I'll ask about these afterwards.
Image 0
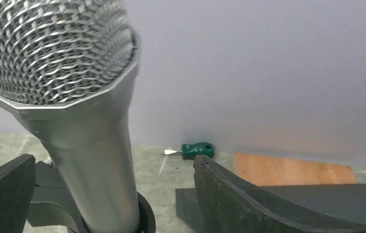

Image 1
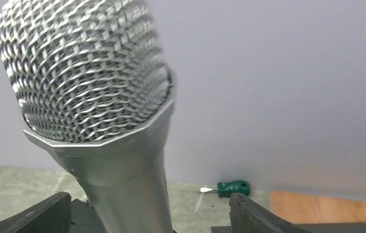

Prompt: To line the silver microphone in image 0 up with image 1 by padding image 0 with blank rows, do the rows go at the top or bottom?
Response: top

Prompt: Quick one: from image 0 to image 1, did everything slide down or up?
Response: down

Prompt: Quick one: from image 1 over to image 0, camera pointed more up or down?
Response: down

